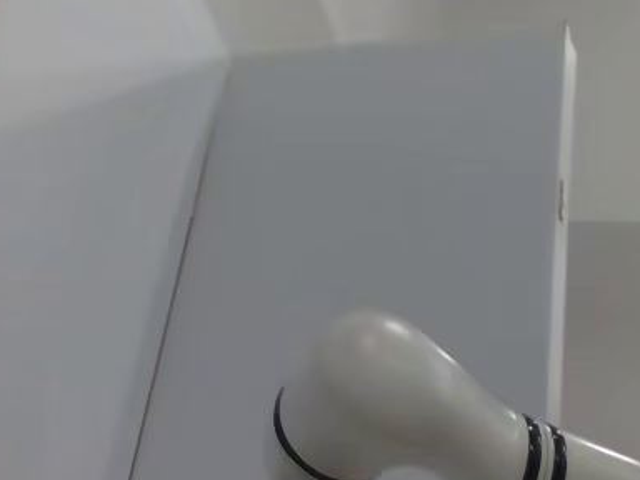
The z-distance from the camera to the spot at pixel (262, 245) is one hundred six centimetres.
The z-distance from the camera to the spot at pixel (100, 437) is ninety-one centimetres.
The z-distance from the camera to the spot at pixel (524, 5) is two hundred thirty-one centimetres.
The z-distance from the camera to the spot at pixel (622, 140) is two hundred seven centimetres.
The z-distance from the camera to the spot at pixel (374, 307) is ninety-nine centimetres.
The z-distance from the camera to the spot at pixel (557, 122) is one hundred four centimetres.
